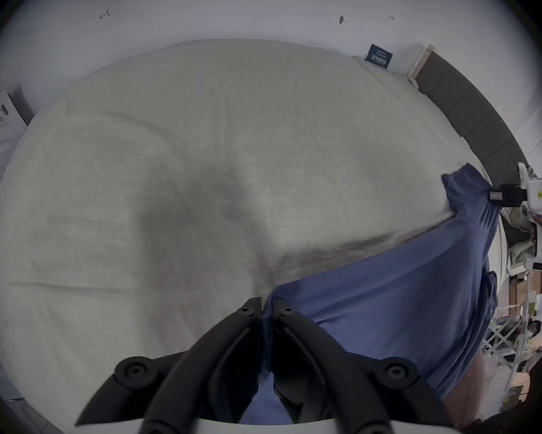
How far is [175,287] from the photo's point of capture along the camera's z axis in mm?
132

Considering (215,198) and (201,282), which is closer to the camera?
(201,282)

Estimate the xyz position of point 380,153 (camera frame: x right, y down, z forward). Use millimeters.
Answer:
(182, -106, 251)

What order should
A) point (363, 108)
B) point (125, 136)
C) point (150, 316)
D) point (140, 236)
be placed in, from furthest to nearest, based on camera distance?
1. point (363, 108)
2. point (125, 136)
3. point (140, 236)
4. point (150, 316)

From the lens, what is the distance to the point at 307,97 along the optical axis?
10.82 inches

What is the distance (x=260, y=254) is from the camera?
156 mm

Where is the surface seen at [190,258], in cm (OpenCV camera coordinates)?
(-7.0, 3.6, 14.3)

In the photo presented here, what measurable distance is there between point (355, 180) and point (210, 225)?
0.593ft

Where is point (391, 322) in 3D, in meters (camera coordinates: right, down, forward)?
(0.137, 0.117, 0.150)

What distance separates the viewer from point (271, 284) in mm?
148

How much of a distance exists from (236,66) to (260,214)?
0.357 metres

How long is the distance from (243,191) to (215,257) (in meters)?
0.070

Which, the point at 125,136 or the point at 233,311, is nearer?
the point at 233,311

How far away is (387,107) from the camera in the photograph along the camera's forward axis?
35.1 cm

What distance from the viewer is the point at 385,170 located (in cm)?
23.6

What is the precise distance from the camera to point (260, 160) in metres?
0.195

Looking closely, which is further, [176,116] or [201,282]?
[176,116]

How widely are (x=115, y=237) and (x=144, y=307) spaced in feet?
0.248

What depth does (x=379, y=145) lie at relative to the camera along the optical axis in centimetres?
25.9

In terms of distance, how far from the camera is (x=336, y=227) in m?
0.181

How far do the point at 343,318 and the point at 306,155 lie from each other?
0.184 meters

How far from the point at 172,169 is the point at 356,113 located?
1.097ft

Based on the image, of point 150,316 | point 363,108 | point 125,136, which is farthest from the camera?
point 363,108
